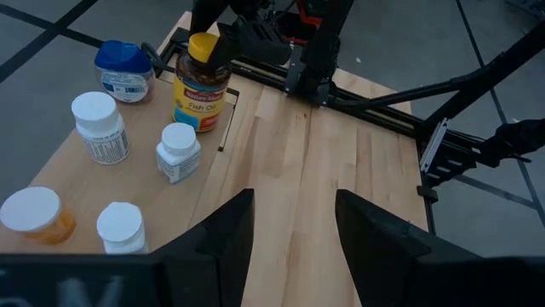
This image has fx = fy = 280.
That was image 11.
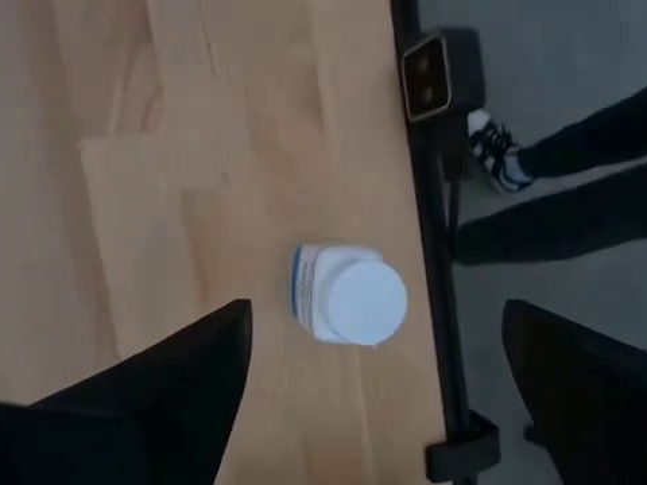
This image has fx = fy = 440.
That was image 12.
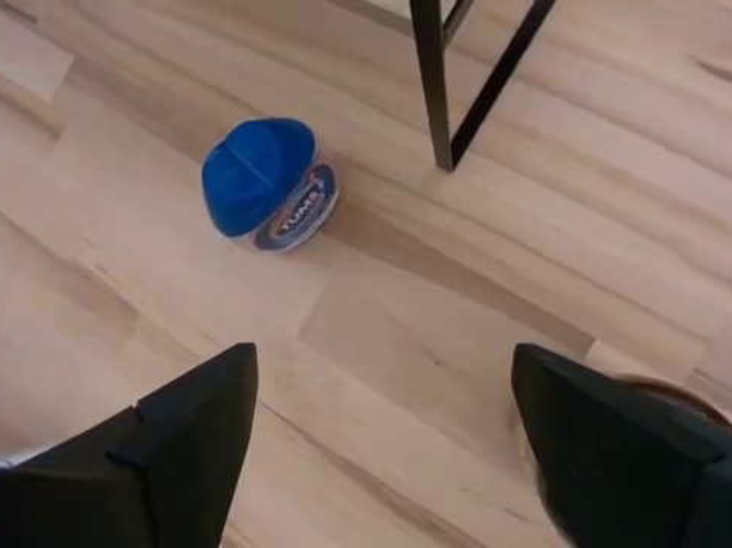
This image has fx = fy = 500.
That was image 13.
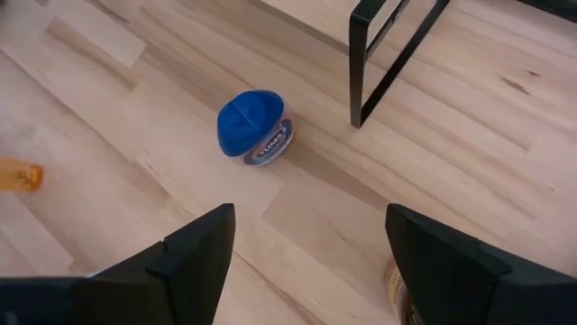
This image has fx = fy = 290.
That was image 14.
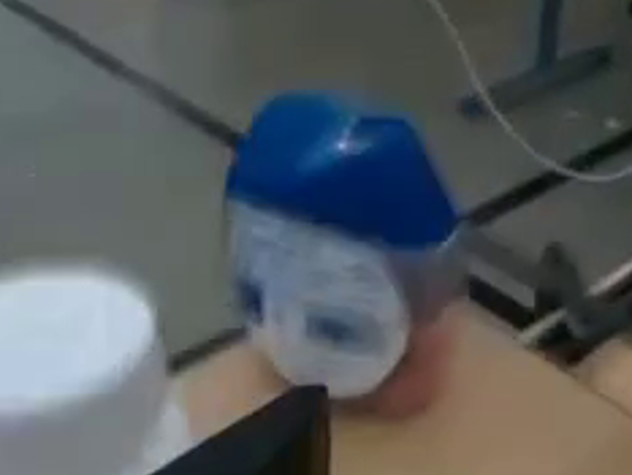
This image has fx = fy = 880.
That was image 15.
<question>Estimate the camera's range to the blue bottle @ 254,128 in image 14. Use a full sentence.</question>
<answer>The blue bottle @ 254,128 in image 14 has a depth from the camera of 248 mm.</answer>
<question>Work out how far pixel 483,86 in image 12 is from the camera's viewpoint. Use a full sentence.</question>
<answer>Pixel 483,86 in image 12 appears at a camera distance of 250 mm.</answer>
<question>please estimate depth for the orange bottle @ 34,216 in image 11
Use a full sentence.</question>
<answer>The estimated depth of the orange bottle @ 34,216 in image 11 from the camera is 258 mm.</answer>
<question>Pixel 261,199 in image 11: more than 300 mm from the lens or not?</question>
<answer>yep</answer>
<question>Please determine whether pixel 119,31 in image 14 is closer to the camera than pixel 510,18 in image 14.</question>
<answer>nope</answer>
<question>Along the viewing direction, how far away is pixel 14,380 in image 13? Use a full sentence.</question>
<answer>The distance between the lens and pixel 14,380 in image 13 is 352 mm.</answer>
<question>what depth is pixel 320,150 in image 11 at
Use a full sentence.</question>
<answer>From the lens, pixel 320,150 in image 11 is about 689 mm away.</answer>
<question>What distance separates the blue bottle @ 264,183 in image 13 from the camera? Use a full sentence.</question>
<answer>The blue bottle @ 264,183 in image 13 lies at roughly 239 mm from the camera.</answer>
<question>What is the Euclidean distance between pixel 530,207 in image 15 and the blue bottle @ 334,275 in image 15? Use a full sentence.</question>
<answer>Going straight from pixel 530,207 in image 15 to the blue bottle @ 334,275 in image 15 covers 2061 mm.</answer>
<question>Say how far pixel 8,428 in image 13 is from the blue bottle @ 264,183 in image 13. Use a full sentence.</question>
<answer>The actual distance between pixel 8,428 in image 13 and the blue bottle @ 264,183 in image 13 is close to 288 mm.</answer>
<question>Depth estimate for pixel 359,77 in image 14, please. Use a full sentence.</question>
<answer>From where the picture was taken, pixel 359,77 in image 14 is about 199 mm away.</answer>
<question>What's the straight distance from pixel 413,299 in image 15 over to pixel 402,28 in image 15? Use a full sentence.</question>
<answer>distance from pixel 413,299 in image 15 to pixel 402,28 in image 15 is roughly 3150 mm</answer>
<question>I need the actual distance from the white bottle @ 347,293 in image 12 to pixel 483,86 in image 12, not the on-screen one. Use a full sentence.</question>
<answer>The real-world distance between the white bottle @ 347,293 in image 12 and pixel 483,86 in image 12 is approximately 150 mm.</answer>
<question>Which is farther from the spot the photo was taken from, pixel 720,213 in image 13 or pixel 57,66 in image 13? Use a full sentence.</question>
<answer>Of pixel 720,213 in image 13 and pixel 57,66 in image 13, the one with the larger depth is pixel 57,66 in image 13.</answer>
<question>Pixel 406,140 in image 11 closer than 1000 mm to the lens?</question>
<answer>yep</answer>
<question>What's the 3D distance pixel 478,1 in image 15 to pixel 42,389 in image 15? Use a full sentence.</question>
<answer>The segment joining pixel 478,1 in image 15 and pixel 42,389 in image 15 has a length of 3532 mm.</answer>
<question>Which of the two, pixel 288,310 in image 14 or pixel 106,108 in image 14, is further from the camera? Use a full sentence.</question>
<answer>Of the pair pixel 288,310 in image 14 and pixel 106,108 in image 14, the one farther out is pixel 106,108 in image 14.</answer>
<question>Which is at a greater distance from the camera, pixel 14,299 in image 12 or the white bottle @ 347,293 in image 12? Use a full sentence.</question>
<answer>Between pixel 14,299 in image 12 and the white bottle @ 347,293 in image 12, the object deeper in the scene is pixel 14,299 in image 12.</answer>
